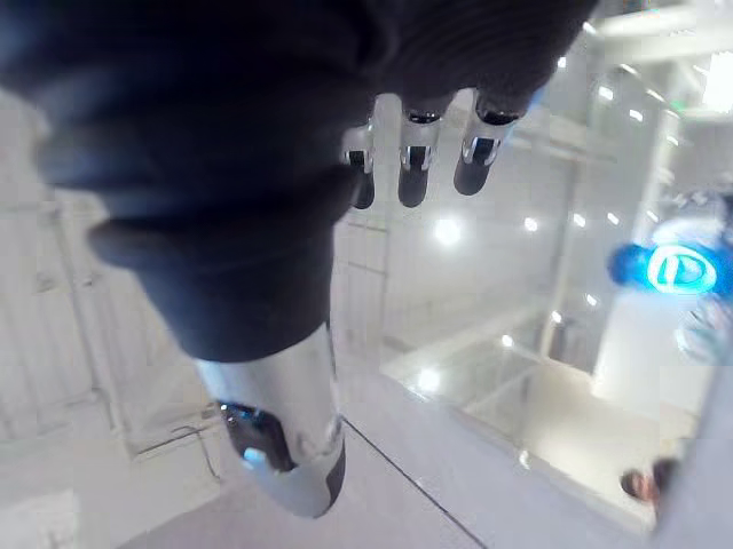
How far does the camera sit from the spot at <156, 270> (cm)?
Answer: 5.5 centimeters
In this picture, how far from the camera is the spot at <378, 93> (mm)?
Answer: 68 millimeters
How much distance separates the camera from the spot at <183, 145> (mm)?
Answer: 44 millimeters
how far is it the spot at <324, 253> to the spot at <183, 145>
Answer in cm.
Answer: 3.1 centimeters
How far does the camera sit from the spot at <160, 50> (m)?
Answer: 0.037 meters
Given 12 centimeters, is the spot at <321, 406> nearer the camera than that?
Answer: yes
